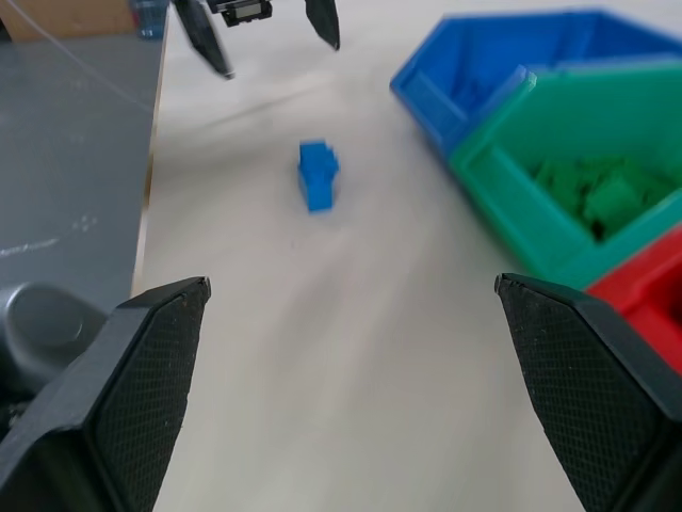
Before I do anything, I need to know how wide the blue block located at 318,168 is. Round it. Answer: I'd say 2 centimetres.
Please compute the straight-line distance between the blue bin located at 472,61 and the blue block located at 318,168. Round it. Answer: I'd say 16 centimetres.
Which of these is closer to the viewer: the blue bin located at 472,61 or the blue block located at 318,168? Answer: Should be the blue block.
